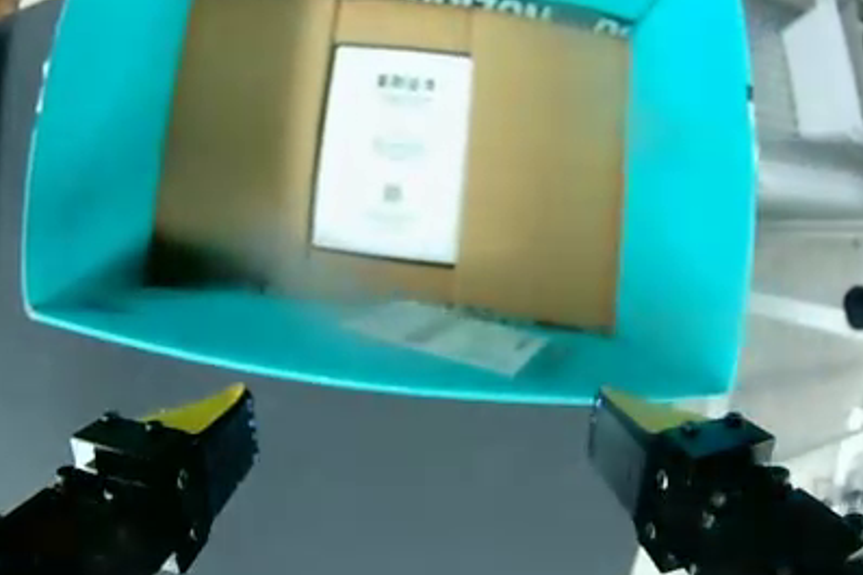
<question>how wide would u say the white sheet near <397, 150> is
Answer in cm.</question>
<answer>Roughly 11.1 cm.</answer>
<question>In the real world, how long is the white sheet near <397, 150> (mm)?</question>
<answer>Roughly 163 mm.</answer>
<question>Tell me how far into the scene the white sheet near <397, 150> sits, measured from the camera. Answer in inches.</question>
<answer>Roughly 13.5 in.</answer>
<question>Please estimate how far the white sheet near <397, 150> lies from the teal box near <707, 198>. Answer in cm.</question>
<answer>Roughly 22.1 cm.</answer>
